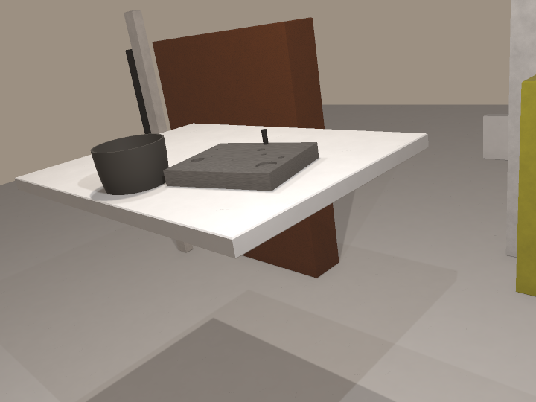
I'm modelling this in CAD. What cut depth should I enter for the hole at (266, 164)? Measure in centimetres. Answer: roughly 0.4 cm
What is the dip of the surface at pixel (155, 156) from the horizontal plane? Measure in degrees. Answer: roughly 87°
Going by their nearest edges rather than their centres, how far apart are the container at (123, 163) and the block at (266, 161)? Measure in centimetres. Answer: roughly 1.1 cm
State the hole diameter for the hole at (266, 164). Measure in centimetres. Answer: roughly 3.5 cm
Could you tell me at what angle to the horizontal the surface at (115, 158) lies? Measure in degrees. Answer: roughly 89°
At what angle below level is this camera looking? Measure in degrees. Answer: roughly 20°
